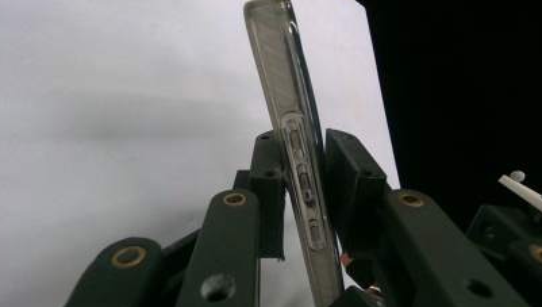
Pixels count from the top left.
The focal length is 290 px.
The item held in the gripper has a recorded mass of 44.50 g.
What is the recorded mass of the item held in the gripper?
The recorded mass of the held item is 44.50 g.
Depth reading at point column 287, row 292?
23.4cm
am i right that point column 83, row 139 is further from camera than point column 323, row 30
no
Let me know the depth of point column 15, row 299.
11.5cm
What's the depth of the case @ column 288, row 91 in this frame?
8.5cm
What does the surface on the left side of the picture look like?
It is a plain, pale white or light grey surface.
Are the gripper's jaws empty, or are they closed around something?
Closed around an object
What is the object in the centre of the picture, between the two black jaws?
A slim, translucent case seen edge-on
